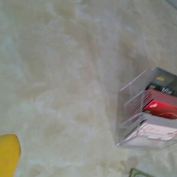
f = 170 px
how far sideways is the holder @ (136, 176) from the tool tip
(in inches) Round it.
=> right by 2 inches
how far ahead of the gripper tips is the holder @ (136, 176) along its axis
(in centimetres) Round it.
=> 11 centimetres
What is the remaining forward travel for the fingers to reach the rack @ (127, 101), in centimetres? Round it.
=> 17 centimetres
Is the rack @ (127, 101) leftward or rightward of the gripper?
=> right
